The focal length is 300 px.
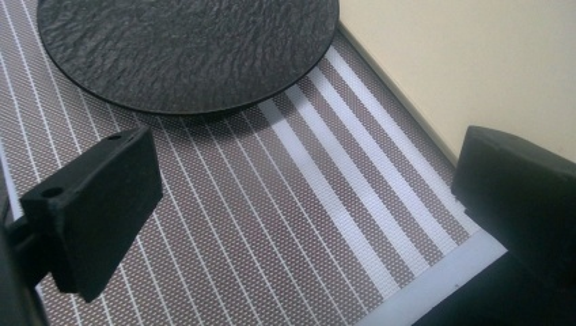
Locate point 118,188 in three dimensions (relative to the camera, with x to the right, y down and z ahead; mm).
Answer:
(-39, 6, 68)

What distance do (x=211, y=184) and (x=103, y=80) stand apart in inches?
3.66

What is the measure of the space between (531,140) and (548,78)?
0.212 feet

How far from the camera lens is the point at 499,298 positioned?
0.538ft

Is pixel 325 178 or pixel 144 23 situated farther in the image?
pixel 144 23

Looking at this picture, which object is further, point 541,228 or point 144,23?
point 144,23

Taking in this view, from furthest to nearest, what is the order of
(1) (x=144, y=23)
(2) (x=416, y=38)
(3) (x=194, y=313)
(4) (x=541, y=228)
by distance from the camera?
(2) (x=416, y=38) > (1) (x=144, y=23) > (3) (x=194, y=313) > (4) (x=541, y=228)

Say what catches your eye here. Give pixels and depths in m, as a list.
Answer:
- brown-and-white striped placemat (272, 224): 0.170 m
- bare beige tray (474, 61): 0.232 m

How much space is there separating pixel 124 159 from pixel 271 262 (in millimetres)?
112

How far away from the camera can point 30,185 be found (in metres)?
0.17

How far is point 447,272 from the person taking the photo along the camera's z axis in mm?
167

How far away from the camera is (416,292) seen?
0.530ft

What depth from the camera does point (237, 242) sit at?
16.5 cm

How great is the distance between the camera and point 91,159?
0.215 feet

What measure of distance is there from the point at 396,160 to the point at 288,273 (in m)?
0.10

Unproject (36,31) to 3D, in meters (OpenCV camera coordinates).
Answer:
(-0.183, -0.095, 0.212)

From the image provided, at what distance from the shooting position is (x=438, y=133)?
0.20m

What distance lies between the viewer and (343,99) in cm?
21.1
